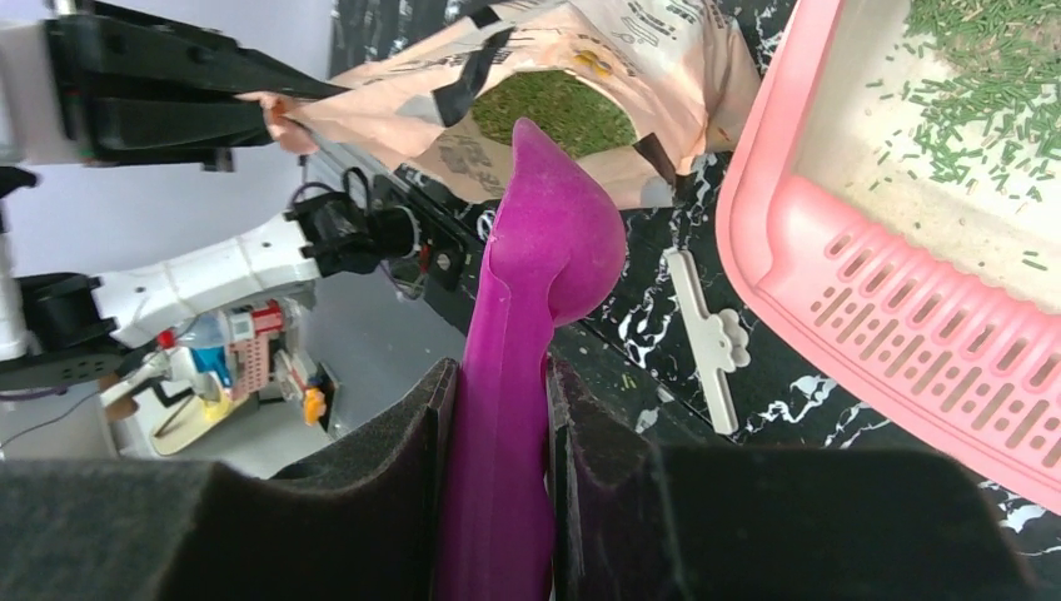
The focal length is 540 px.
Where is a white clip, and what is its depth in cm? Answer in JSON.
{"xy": [716, 332], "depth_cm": 40.8}
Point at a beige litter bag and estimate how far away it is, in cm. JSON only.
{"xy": [653, 50], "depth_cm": 28.1}
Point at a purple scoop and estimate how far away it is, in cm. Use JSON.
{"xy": [554, 256], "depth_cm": 16.1}
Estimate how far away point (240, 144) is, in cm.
31.7
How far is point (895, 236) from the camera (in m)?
0.267
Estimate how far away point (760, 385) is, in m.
0.411
